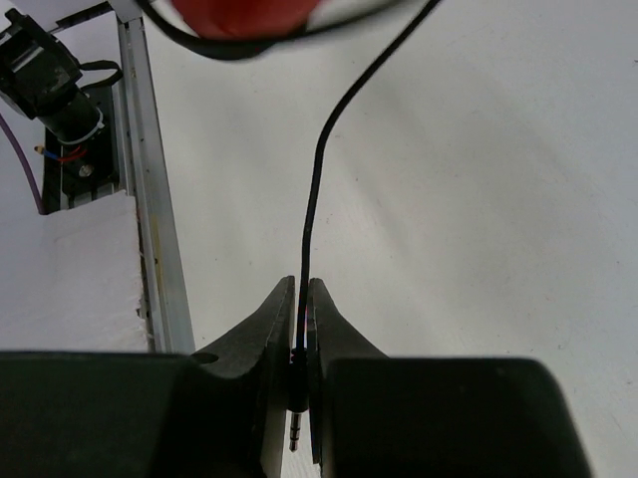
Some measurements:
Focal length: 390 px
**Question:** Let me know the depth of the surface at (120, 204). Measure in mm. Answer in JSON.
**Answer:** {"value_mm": 455}

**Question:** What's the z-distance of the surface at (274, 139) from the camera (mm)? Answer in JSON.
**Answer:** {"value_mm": 457}

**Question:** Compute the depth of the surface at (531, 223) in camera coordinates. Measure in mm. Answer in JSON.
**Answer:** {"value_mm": 350}

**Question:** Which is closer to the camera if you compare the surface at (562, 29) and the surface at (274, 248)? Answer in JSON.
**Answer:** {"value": "surface at (274, 248)"}

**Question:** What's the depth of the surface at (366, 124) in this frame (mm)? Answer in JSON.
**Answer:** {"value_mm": 443}

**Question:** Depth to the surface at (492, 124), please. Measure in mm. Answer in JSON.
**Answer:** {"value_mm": 410}

